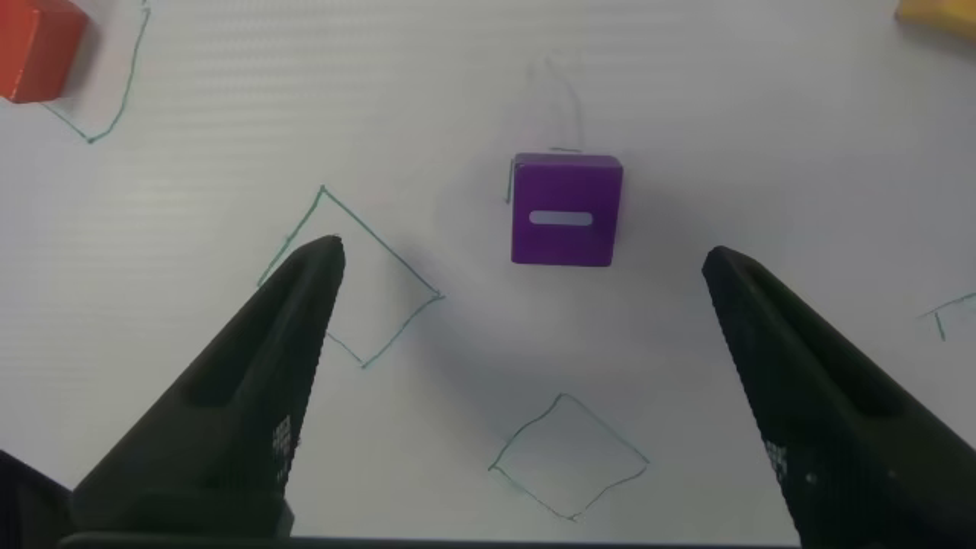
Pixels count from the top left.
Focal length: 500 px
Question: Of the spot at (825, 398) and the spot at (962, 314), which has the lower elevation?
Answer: spot at (962, 314)

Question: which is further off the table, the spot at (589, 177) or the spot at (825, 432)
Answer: spot at (825, 432)

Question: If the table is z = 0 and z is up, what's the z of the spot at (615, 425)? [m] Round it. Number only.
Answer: 0.00

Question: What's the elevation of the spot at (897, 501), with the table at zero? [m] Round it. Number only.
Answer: 0.10

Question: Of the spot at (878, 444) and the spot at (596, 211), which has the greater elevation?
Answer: spot at (878, 444)

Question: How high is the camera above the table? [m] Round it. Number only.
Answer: 0.15

